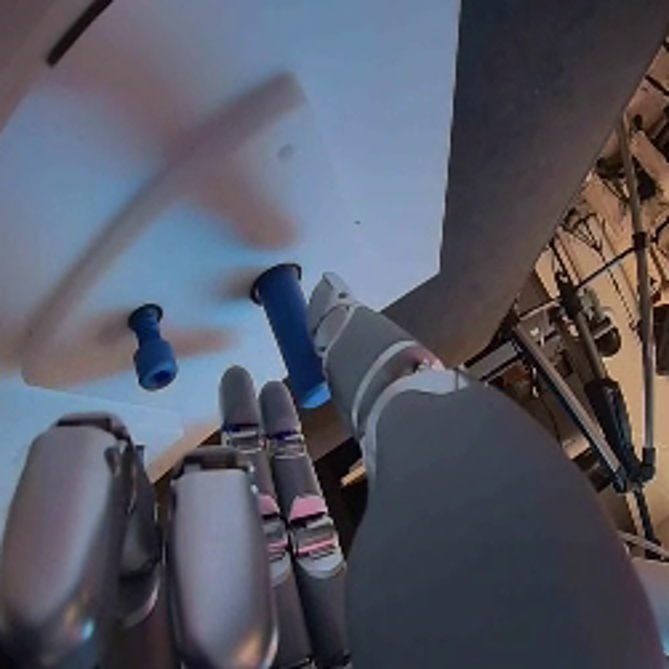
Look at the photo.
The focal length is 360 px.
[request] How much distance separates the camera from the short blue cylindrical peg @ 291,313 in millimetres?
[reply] approx. 127 mm
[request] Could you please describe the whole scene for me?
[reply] A robotic hand with grey and metallic fingers reaches toward a pale surface where two blue objects stand, one a plain cylinder and the other with a narrower neck. A curved shadow or reflection runs across the surface. On the right, beyond a dark edge, there is a cluttered area with poles and stands.
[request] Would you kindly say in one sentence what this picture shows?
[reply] It shows a robotic hand close to two blue peg-like objects on a pale surface, with a cluttered room in the background.
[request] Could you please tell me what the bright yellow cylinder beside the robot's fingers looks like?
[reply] The cylinder is actually blue, not yellow.
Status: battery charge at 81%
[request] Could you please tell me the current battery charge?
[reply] The battery charge is at 81%.
